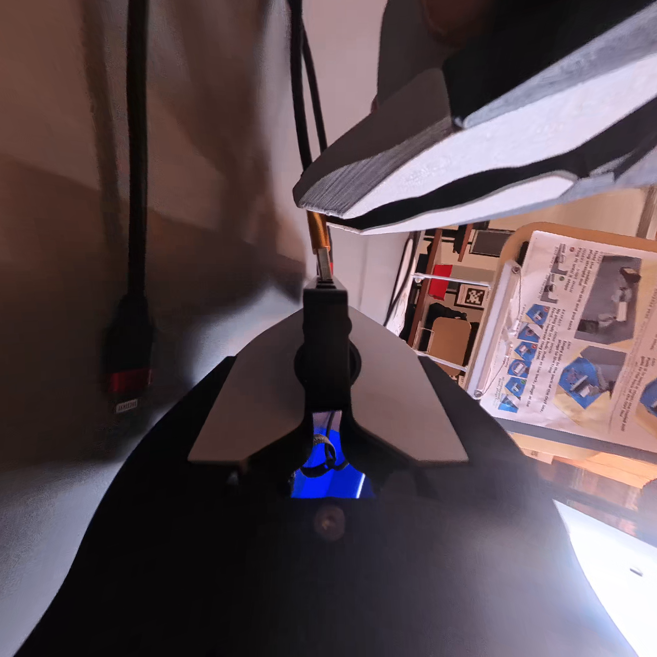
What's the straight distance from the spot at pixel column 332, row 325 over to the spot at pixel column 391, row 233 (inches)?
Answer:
12.4 inches
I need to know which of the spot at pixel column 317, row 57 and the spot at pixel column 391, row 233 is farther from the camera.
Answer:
the spot at pixel column 391, row 233
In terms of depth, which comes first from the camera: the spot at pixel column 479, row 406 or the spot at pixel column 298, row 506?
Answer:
the spot at pixel column 298, row 506
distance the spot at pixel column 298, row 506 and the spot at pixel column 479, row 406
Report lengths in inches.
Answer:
2.2 inches
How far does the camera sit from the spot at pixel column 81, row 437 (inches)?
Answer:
2.9 inches
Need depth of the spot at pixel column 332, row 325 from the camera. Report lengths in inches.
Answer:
2.5 inches
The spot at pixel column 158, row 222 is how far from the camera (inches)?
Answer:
3.1 inches
